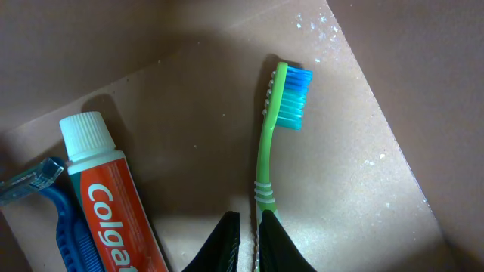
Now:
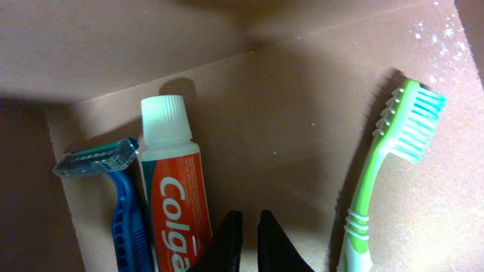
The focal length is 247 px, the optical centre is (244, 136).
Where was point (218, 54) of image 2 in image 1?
[126, 68]
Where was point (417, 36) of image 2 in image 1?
[298, 26]
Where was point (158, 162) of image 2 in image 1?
[82, 173]
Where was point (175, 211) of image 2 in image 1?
[106, 212]
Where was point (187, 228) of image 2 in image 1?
[120, 224]
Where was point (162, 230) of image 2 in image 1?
[98, 231]
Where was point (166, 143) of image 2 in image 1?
[88, 155]
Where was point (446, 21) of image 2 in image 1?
[319, 10]
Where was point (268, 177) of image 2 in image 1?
[193, 168]
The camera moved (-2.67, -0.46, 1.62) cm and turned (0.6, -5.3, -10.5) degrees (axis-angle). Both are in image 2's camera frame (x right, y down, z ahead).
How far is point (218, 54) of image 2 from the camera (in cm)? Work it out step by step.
Match in image 1: (126, 68)
Lens distortion: small
With the camera's turn undone = (126, 68) rotated by (-0.6, 5.3, 10.5) degrees = (166, 56)
Parallax in x = 166 − 218 = -52 px
Pixels from centre = 166 − 244 = -78 px
Depth = (focal length × move right − pixels from centre × move ahead) / parallax = (247 × (-2.67) − (-78) × 1.62) / (-52) = (-659.49 − (-126.36)) / (-52) = -533.13 / (-52) = 10.3 cm
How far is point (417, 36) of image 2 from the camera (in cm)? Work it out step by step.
Match in image 1: (298, 26)
Lens distortion: small
With the camera's turn undone = (298, 26) rotated by (-0.6, 5.3, 10.5) degrees = (342, 40)
Parallax in x = 342 − 417 = -75 px
Pixels from centre = 342 − 244 = 98 px
Depth = (focal length × move right − pixels from centre × move ahead) / parallax = (247 × (-2.67) − 98 × 1.62) / (-75) = (-659.49 − 158.76) / (-75) = -818.25 / (-75) = 10.9 cm
